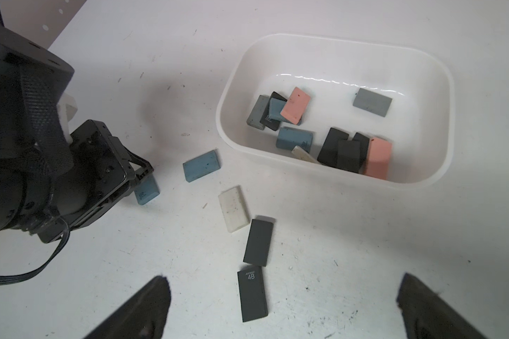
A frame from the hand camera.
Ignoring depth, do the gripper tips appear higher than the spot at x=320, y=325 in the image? yes
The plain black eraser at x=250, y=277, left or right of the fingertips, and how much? 3.5 centimetres left
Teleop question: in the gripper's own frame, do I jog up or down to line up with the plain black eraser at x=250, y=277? down
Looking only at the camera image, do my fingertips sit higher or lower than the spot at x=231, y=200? lower
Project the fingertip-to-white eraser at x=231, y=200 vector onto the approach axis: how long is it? 16.9 centimetres
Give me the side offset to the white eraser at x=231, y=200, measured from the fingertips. 6.3 centimetres left
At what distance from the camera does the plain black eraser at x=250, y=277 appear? 25.0 centimetres
